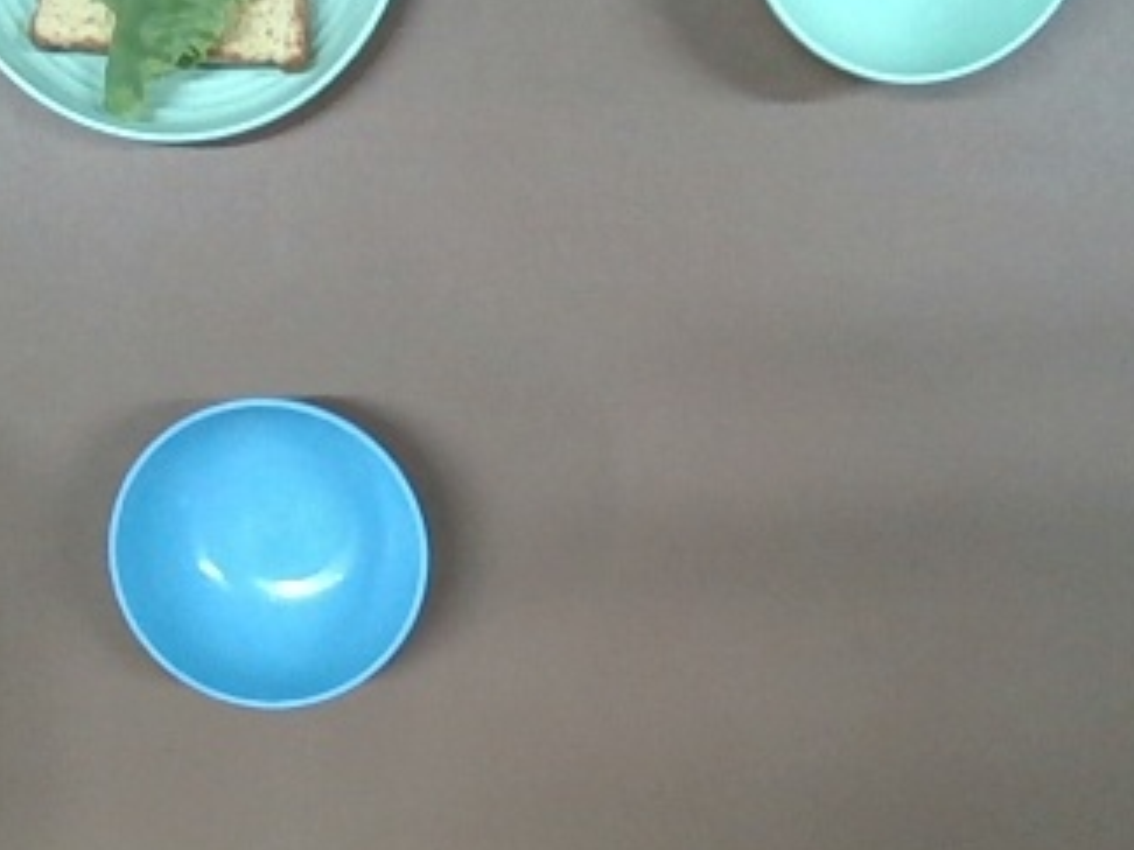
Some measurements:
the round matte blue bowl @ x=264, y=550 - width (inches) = 5
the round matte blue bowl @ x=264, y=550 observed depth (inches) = 25
